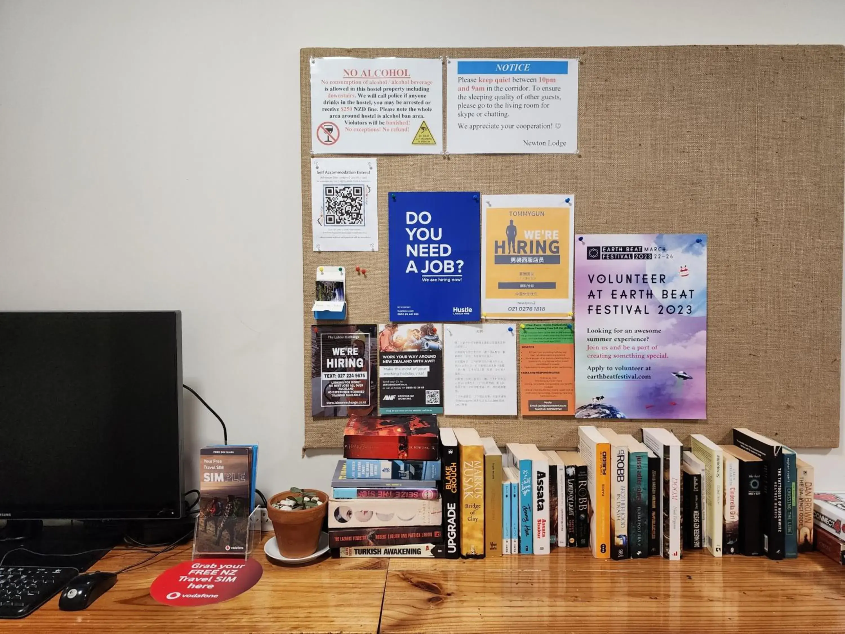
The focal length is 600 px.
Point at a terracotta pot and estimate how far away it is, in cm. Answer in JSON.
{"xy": [297, 526], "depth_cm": 107.5}
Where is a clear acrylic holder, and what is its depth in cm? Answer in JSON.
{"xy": [226, 536], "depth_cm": 112.0}
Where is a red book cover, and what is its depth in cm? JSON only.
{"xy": [391, 437], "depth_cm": 112.7}
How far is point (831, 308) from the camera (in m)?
1.224
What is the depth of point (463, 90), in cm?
122.1
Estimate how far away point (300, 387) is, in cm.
126.0
